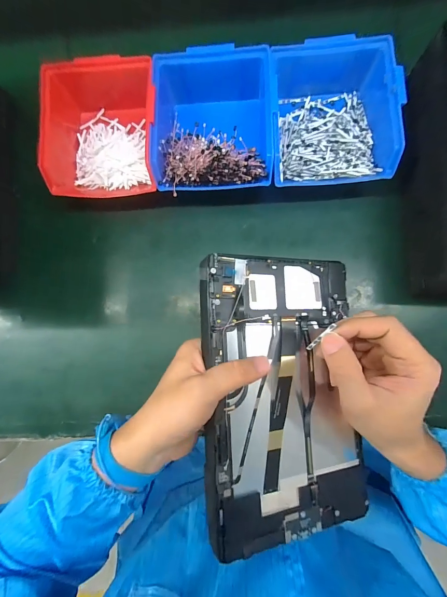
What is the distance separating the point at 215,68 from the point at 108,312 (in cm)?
29.1

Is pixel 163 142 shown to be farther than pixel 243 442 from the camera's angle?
Yes

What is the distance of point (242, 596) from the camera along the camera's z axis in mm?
217

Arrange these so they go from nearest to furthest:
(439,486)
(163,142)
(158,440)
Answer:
(158,440)
(439,486)
(163,142)

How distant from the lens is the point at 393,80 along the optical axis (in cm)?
28.5

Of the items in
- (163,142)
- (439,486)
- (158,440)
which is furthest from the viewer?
(163,142)

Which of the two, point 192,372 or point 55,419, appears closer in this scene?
point 192,372

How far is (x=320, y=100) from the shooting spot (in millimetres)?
351

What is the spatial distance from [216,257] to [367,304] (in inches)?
7.27

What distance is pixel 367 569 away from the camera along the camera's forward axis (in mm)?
274

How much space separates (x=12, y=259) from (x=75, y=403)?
179 millimetres

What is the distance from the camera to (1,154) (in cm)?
34.1

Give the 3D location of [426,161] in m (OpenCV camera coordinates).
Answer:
(0.202, -0.136, 0.294)

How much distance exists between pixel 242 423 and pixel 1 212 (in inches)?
13.42

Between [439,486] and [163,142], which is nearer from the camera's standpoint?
[439,486]

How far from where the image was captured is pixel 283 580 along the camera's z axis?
0.230m

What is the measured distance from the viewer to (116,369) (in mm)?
335

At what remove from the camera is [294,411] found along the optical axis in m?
0.277

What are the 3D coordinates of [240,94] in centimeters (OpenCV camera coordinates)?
(2.0, -23.4, 33.9)

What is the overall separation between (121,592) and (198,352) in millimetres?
194

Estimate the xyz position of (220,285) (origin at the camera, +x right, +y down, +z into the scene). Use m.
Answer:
(-0.003, -0.011, 0.252)

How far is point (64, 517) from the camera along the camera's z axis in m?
0.233

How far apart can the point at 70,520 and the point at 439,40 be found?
20.84 inches
